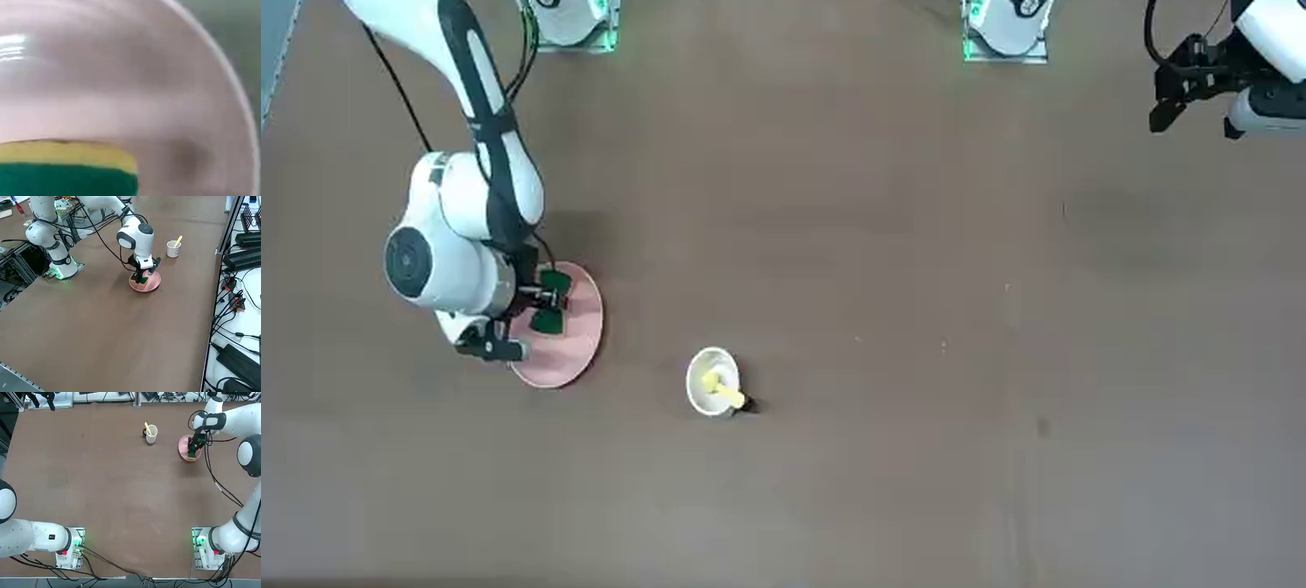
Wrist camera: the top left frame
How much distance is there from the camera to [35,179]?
12.5cm

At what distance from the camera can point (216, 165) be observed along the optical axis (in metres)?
0.156

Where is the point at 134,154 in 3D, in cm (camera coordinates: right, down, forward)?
(0.2, 2.6, 16.3)

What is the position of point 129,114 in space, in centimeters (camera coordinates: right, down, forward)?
(-0.1, 0.8, 15.9)

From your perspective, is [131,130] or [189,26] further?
[131,130]

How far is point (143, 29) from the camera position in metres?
0.145

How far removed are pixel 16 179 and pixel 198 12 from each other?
0.100 metres

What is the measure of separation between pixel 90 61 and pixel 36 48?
24mm

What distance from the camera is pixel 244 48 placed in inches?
6.37

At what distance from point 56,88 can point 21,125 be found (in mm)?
24

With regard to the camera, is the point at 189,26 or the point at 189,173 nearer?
the point at 189,26

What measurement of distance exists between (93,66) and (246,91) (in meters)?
0.069

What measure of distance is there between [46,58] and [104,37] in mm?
27

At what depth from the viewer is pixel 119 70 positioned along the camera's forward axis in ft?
0.505

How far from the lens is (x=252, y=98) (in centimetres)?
16.7

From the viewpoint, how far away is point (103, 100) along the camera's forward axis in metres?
0.157

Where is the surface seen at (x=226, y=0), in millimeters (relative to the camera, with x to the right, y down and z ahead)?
(39, -39, 157)

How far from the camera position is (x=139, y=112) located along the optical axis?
0.520 ft

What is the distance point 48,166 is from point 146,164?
0.175 ft

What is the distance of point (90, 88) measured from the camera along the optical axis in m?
0.156
